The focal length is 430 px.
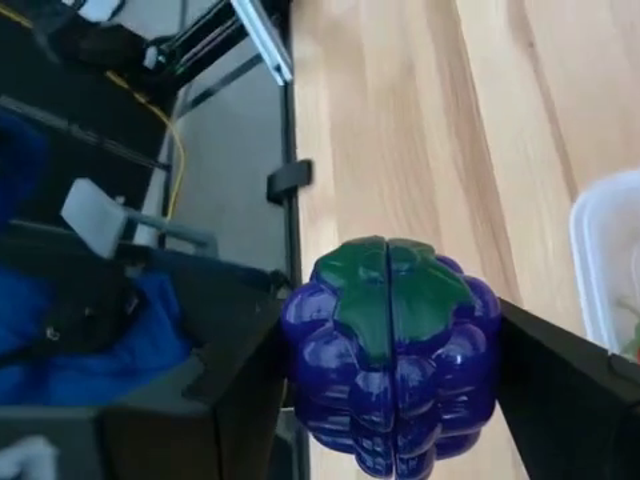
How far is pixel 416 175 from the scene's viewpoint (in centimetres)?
33.7

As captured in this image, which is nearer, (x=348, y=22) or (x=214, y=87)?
(x=348, y=22)

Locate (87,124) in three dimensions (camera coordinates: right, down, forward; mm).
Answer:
(-1128, -560, 2150)

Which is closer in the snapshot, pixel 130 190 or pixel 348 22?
pixel 348 22

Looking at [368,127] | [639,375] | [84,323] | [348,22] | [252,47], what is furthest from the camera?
[84,323]

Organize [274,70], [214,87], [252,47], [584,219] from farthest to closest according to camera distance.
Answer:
[214,87], [252,47], [274,70], [584,219]

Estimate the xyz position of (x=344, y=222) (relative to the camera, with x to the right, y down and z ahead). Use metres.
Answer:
(0.022, -0.016, 0.375)

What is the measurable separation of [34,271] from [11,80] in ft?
5.453

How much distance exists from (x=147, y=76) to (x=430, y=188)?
47.3 cm

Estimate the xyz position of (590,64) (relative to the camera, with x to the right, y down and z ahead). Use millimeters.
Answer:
(175, -113, 269)

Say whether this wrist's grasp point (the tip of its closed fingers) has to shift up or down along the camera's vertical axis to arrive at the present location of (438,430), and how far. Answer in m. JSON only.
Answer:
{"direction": "down", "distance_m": 0.017}

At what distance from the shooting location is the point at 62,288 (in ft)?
2.420

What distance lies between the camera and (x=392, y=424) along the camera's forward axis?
78 mm

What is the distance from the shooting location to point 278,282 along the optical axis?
407 mm

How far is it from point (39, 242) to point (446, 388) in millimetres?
905

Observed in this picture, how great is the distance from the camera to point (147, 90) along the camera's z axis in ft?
2.067

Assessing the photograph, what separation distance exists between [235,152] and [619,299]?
5.995 feet

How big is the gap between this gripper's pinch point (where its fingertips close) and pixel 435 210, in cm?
22.6

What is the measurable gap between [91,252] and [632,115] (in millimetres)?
859

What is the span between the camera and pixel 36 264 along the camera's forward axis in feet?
2.459

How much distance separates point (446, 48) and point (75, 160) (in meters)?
2.173

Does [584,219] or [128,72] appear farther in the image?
[128,72]

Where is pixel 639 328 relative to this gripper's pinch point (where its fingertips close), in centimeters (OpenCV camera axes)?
(14.1, 2.5, 9.5)

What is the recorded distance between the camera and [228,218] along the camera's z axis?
184.3 centimetres

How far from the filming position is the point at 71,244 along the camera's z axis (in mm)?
853

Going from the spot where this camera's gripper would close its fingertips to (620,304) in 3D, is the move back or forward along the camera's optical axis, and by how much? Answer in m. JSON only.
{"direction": "forward", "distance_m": 0.120}

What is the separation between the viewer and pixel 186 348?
2.590ft
